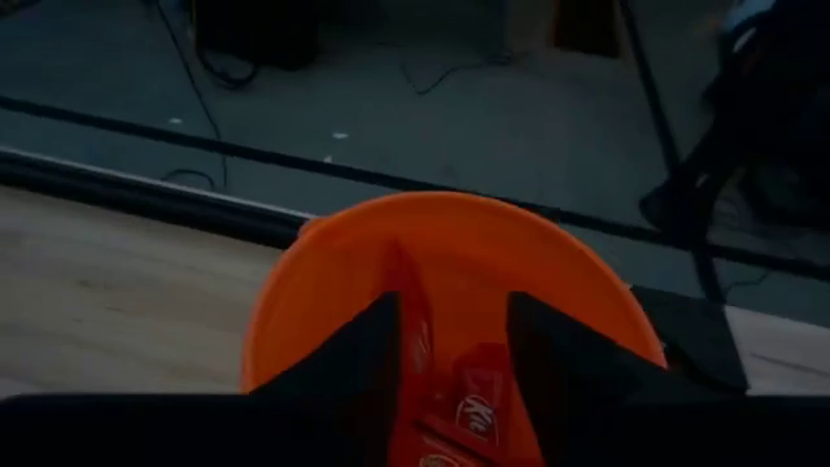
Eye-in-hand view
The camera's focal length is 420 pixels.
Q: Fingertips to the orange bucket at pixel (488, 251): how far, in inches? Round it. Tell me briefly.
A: Something like 4 in.
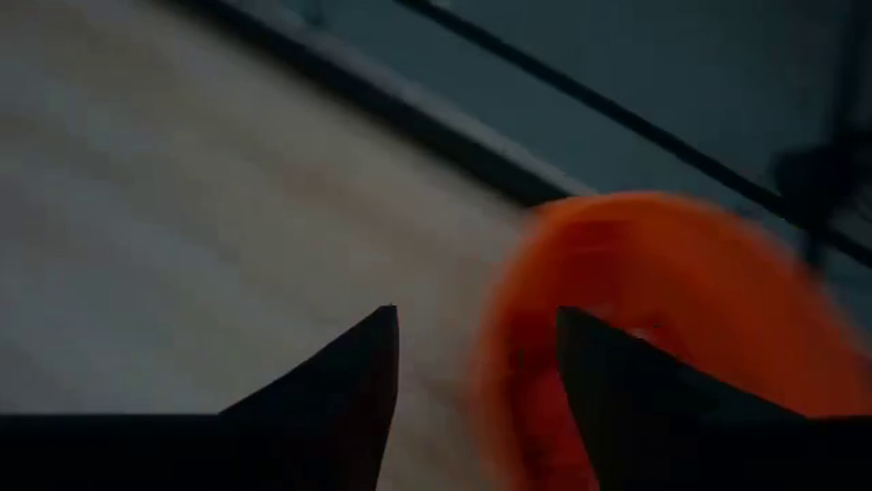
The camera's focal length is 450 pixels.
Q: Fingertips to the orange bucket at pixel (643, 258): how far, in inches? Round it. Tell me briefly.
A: Something like 4 in.
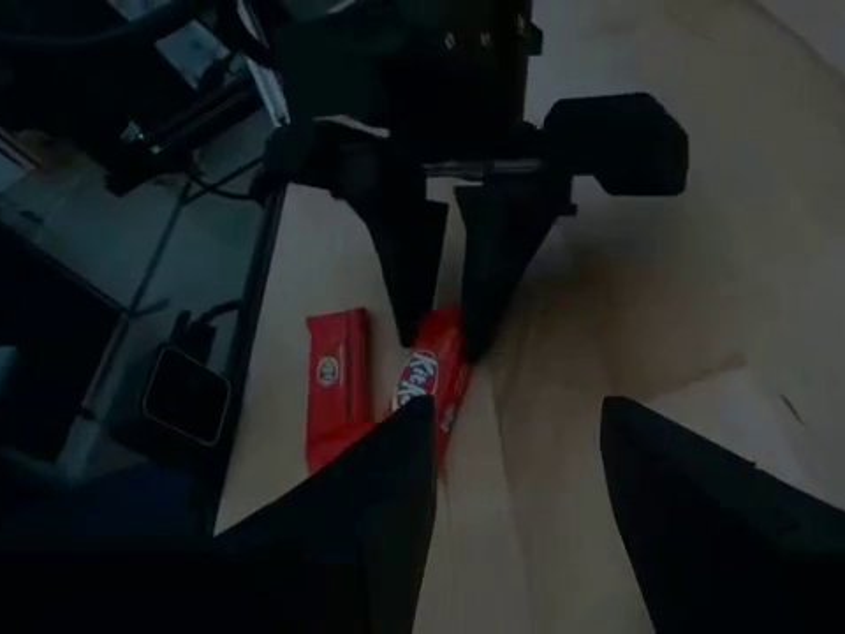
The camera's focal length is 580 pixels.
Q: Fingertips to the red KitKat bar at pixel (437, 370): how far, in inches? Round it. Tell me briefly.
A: Something like 5 in.
